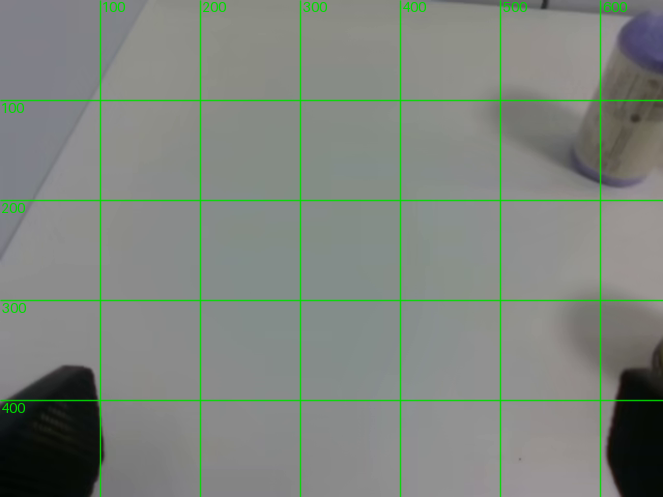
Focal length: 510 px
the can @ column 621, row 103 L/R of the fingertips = Right
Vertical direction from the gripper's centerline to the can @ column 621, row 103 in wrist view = Up
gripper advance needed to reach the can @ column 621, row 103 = 12.8 inches
